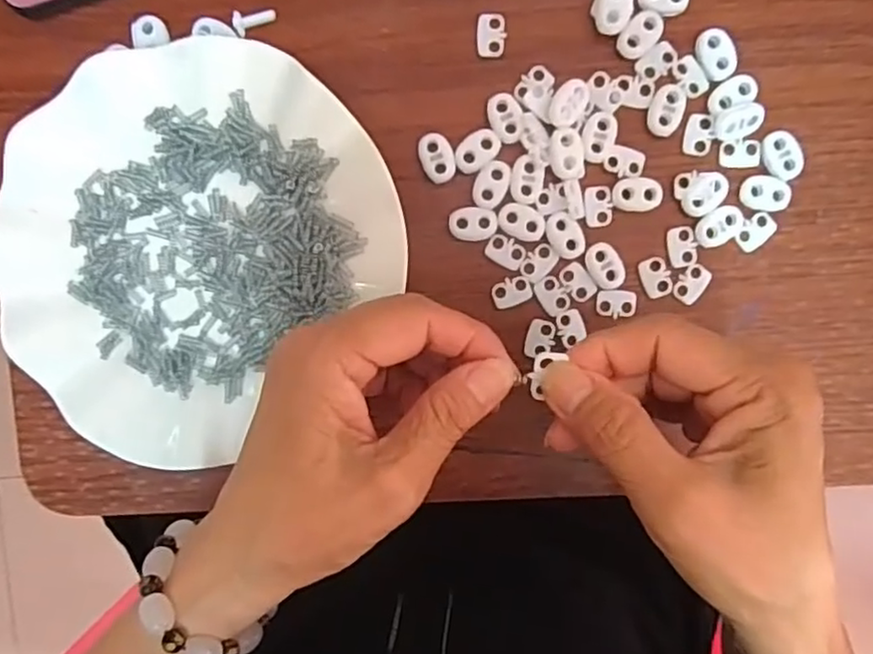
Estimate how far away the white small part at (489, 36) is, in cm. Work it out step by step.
Edges: (491, 13), (491, 59)
True span ≈ 2.2 cm
Apparent span = 59 − 13 = 46 px
Focal length ≈ 660 px
Distance from the camera = focal length × true span ÷ apparent span = 660 × 2.2 ÷ 46 = 31.6 cm
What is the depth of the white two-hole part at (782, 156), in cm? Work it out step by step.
Edges: (783, 130), (783, 181)
True span ≈ 2.4 cm
Apparent span = 181 − 130 = 51 px
Distance from the camera = focal length × true span ÷ apparent span = 660 × 2.4 ÷ 51 = 31.1 cm
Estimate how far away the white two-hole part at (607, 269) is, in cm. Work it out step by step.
Edges: (605, 242), (605, 290)
True span ≈ 2.3 cm
Apparent span = 290 − 242 = 48 px
Distance from the camera = focal length × true span ÷ apparent span = 660 × 2.3 ÷ 48 = 31.6 cm
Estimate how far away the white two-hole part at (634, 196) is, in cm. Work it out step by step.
Edges: (612, 194), (663, 194)
True span ≈ 2.4 cm
Apparent span = 663 − 612 = 51 px
Distance from the camera = focal length × true span ÷ apparent span = 660 × 2.4 ÷ 51 = 31.1 cm
